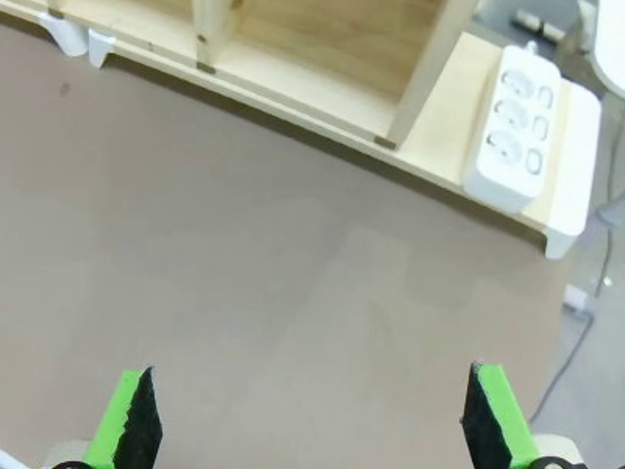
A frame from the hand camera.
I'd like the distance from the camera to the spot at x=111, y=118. 56.9 cm.
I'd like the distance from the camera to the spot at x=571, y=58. 180.0 cm.
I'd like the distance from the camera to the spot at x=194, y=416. 47.7 cm.
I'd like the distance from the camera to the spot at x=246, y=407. 48.7 cm.
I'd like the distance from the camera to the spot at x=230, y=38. 53.8 cm.
